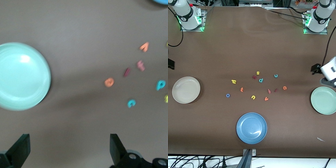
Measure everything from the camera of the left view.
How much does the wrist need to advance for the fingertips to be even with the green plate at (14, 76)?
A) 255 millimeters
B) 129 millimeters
A)
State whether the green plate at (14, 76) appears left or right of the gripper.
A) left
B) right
A)
